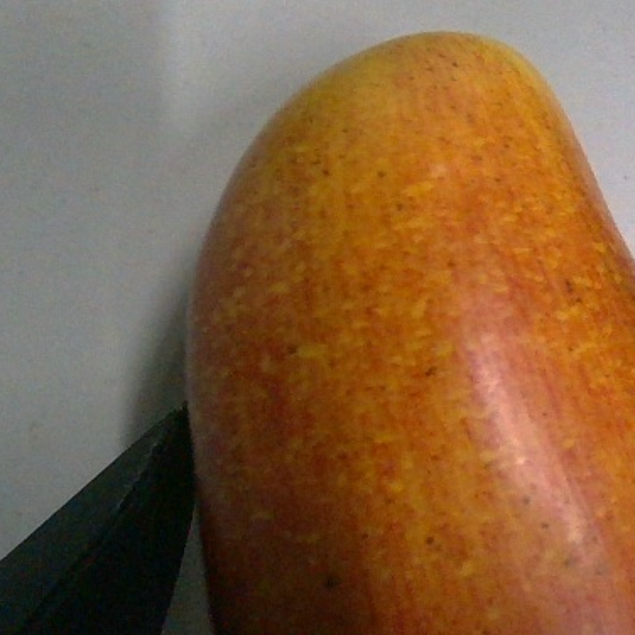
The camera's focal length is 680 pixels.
* **Fingers up or down in cam image for the dark red mango at x=466, y=406:** up
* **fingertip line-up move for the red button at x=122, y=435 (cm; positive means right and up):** not found
